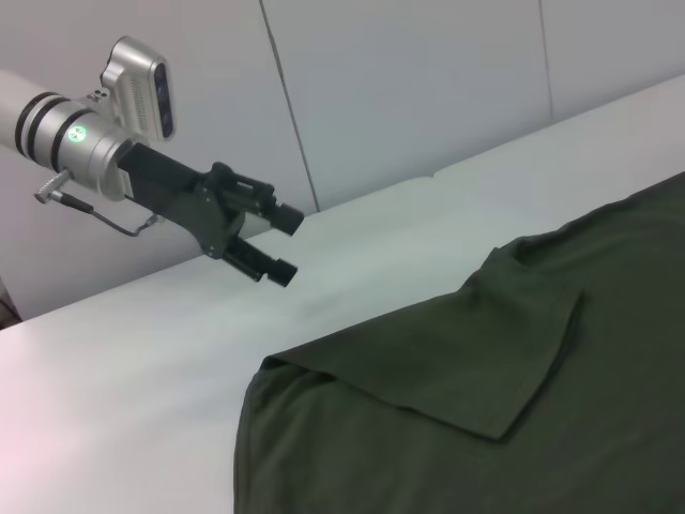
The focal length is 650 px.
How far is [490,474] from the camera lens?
1.177ft

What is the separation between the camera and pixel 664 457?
0.341 metres

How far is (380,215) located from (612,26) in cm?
47.6

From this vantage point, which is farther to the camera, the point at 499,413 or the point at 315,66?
the point at 315,66

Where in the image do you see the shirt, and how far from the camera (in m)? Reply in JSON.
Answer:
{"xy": [482, 439], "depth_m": 0.386}

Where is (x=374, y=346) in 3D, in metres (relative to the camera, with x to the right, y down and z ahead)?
(0.020, 0.068, 0.499)

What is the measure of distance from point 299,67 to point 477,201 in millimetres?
281

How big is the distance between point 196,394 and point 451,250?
0.282 metres

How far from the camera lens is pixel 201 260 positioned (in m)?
0.796

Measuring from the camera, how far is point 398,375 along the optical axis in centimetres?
46.2

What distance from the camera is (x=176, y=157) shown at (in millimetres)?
801

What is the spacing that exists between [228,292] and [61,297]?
9.87 inches

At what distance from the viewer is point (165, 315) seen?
2.214 feet

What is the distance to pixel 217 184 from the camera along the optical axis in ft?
1.562

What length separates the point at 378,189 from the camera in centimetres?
91.2

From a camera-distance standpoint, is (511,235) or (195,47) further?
(195,47)

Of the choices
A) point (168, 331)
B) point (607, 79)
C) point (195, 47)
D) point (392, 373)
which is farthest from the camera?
point (607, 79)

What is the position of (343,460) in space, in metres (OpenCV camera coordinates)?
(-0.003, 0.124, 0.399)
